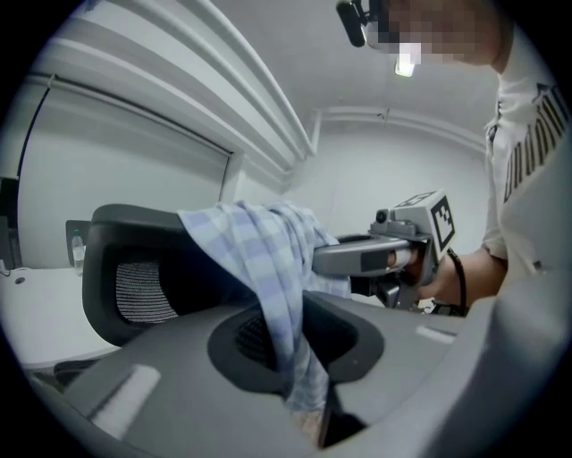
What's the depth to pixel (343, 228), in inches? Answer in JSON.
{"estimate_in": 72.5}
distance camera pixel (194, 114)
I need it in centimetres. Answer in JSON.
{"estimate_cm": 71.7}
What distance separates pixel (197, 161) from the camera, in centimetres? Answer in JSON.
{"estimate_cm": 104.4}
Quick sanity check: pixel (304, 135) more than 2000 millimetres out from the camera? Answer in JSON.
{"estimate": false}
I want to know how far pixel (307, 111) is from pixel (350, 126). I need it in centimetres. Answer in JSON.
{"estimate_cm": 82.0}
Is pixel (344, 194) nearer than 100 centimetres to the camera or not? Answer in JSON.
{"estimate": false}
